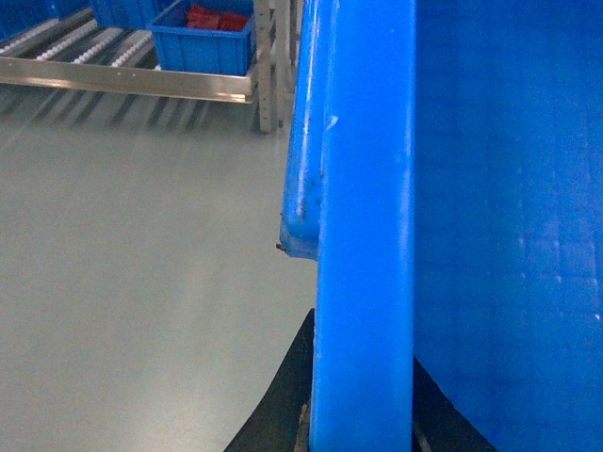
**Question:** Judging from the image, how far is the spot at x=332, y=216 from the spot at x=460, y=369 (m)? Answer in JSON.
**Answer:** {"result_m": 0.178}

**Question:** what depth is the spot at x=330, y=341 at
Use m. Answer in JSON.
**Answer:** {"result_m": 0.063}

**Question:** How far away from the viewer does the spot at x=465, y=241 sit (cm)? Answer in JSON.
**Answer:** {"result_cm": 21.9}

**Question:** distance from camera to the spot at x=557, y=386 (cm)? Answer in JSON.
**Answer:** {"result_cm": 20.8}

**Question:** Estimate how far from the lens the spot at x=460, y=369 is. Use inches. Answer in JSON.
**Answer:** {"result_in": 8.1}

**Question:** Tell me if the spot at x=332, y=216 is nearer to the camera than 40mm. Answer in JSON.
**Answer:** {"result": false}

